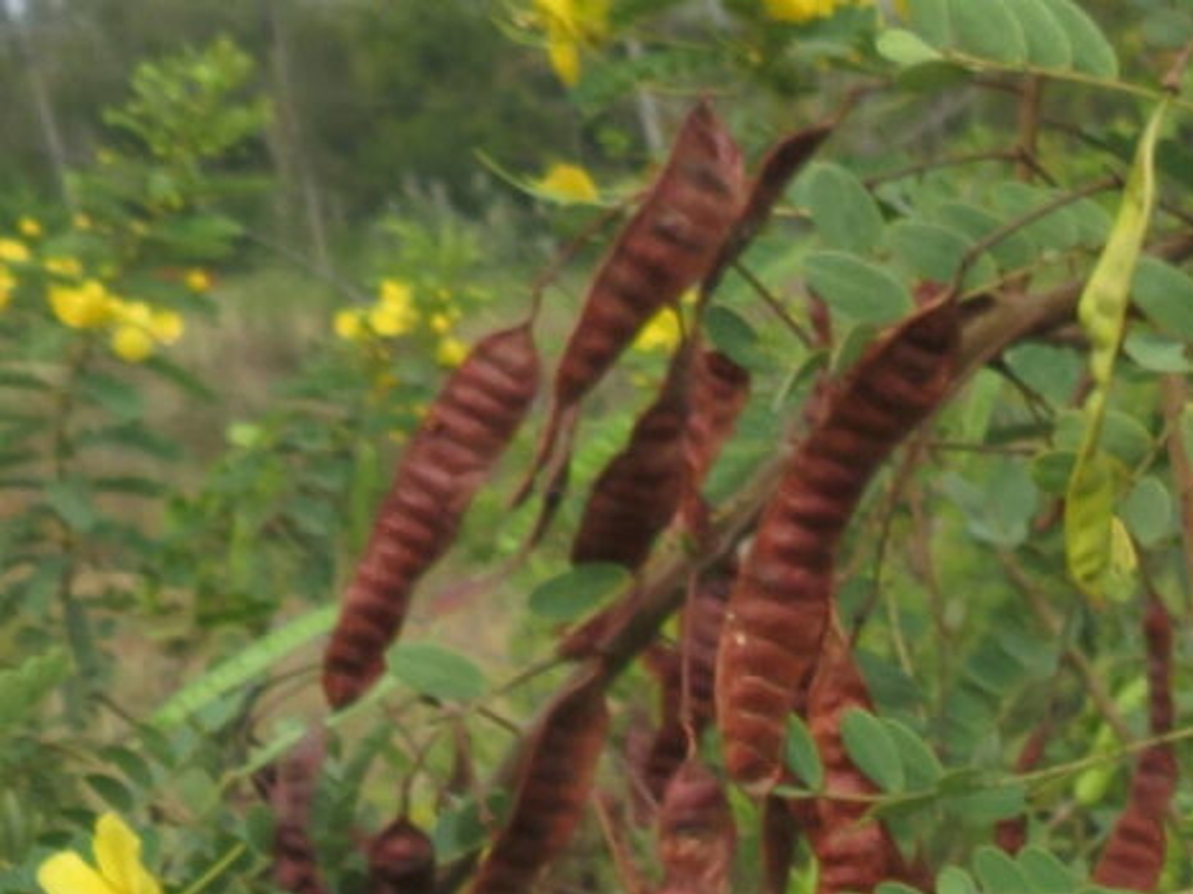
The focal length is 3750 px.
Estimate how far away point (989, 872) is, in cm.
66.2
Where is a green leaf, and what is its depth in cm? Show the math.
Pixel: (858, 288)
Endpoints: (807, 262), (910, 311)
Apparent size = sqrt((910 - 807)^2 + (311 - 262)^2) = 114 px
Physical size: about 1.9 cm
Distance from the camera = focal length * physical size / apparent size = 3750 * 1.9 / 114 = 62.5 cm
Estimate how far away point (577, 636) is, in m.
0.687
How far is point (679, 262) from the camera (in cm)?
65.7
